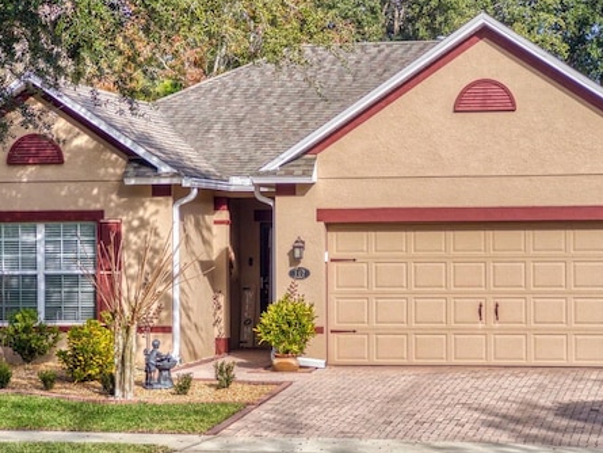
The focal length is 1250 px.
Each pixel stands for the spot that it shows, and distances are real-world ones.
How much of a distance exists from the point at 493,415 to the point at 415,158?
233 inches

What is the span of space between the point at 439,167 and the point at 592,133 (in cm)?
242

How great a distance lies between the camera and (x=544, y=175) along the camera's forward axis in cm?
1961

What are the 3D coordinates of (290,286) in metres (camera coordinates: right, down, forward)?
(-0.18, 0.97, 20.21)

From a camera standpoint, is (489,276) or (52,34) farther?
(489,276)

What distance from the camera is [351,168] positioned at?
2017 cm

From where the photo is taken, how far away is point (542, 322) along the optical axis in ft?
64.5

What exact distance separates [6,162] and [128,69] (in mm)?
4847

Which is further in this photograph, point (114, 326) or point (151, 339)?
point (151, 339)

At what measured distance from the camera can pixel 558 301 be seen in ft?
64.3

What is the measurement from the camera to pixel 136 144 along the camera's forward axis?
2005 cm

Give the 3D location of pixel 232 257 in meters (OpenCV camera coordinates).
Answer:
(-1.26, 0.56, 22.78)

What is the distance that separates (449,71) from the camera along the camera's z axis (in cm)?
1982

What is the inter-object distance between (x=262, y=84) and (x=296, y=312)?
23.9 ft

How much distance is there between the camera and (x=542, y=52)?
19.4 meters

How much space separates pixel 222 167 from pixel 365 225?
10.8 feet

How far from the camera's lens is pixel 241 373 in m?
19.3

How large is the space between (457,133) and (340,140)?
1867 millimetres

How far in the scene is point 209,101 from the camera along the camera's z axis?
24.9 metres

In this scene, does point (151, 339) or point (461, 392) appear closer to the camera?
point (461, 392)

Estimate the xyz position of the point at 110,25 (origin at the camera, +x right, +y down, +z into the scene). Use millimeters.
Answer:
(-2358, -2483, 15477)
